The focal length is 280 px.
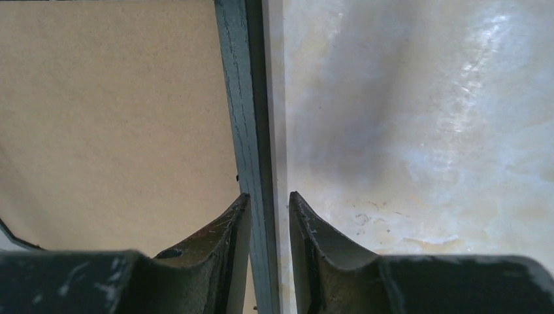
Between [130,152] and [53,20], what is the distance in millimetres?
94

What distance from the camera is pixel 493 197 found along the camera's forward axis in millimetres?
130

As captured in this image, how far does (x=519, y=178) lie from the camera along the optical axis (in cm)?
12.1

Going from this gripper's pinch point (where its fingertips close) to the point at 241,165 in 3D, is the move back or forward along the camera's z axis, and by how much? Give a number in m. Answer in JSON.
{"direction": "forward", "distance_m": 0.025}

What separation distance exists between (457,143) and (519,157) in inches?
0.94

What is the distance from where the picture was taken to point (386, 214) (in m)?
0.157

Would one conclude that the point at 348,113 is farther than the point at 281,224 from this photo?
No

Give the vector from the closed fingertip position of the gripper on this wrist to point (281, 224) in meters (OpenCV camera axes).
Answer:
(0.007, 0.024, 0.047)

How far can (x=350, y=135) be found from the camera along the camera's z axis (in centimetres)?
14.1

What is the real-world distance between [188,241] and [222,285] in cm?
2.2

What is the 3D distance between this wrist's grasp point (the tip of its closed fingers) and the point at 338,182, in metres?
0.040

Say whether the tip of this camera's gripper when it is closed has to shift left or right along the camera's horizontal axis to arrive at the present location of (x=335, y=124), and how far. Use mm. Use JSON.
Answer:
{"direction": "right", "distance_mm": 33}

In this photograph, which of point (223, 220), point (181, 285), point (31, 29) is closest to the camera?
point (181, 285)

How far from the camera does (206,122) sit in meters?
0.172

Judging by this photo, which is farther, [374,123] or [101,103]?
[101,103]

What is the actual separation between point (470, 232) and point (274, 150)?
11.1cm

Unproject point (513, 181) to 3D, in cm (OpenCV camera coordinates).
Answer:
(10.4, 1.0, 12.3)

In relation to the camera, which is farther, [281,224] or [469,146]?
[281,224]

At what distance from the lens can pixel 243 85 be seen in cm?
14.3

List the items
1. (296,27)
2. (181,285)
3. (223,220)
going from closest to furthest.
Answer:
(181,285)
(223,220)
(296,27)

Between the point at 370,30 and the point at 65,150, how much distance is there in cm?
26.1

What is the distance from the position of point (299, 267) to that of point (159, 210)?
180mm

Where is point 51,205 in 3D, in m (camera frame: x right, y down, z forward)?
(-0.254, 0.052, 0.313)

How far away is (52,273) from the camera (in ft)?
0.104

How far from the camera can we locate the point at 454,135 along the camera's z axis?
12.2cm

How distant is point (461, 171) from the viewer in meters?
0.129

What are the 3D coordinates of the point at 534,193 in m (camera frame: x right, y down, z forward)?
(0.112, 0.015, 0.122)
